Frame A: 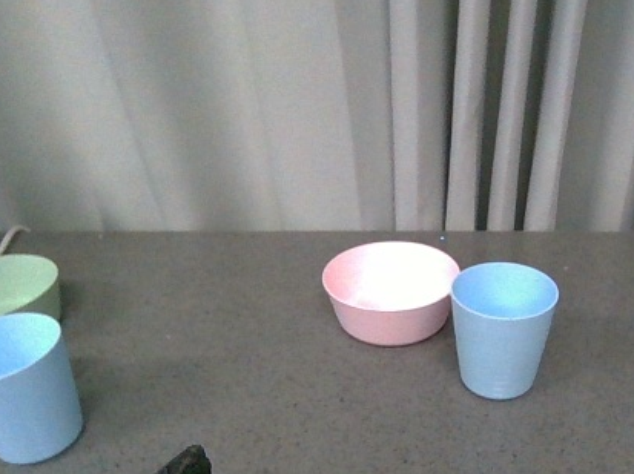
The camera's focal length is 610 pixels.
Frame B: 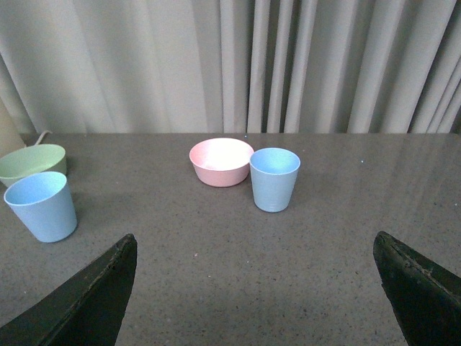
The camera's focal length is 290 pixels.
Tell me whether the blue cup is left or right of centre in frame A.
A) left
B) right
A
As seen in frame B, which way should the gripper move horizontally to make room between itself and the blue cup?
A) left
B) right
B
